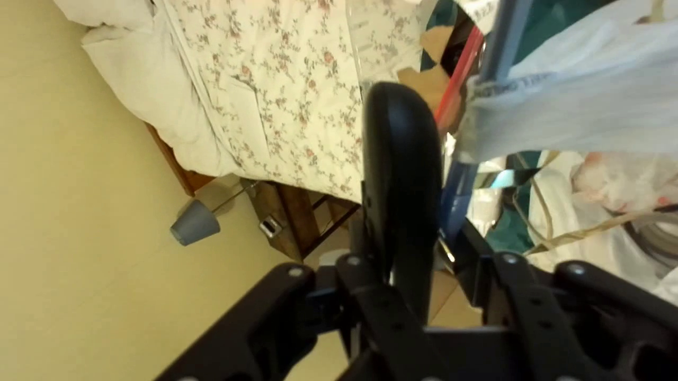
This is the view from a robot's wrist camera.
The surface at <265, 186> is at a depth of 1.99 m.
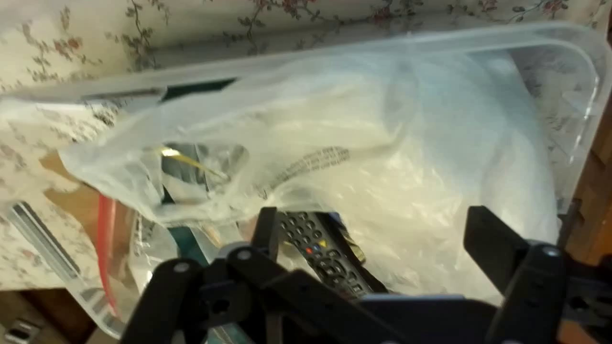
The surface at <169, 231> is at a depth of 0.33 m.
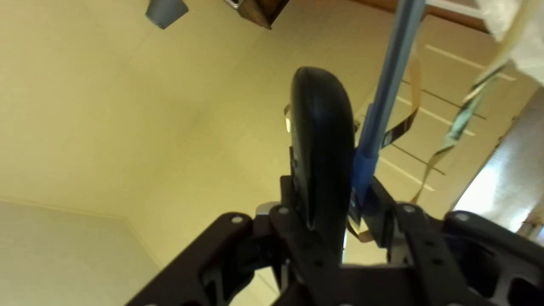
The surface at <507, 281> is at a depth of 0.10 m.
